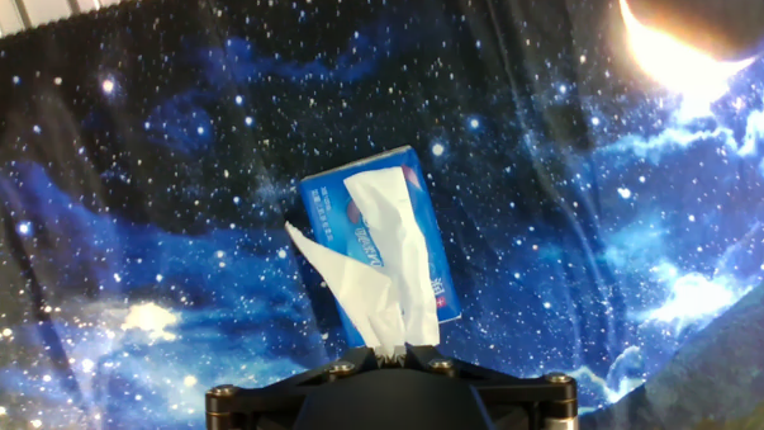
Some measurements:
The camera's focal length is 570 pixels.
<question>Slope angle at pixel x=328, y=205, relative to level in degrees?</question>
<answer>15</answer>
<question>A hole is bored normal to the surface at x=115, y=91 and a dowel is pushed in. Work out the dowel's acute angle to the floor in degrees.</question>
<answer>90</answer>
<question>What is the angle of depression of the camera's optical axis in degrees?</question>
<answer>82</answer>
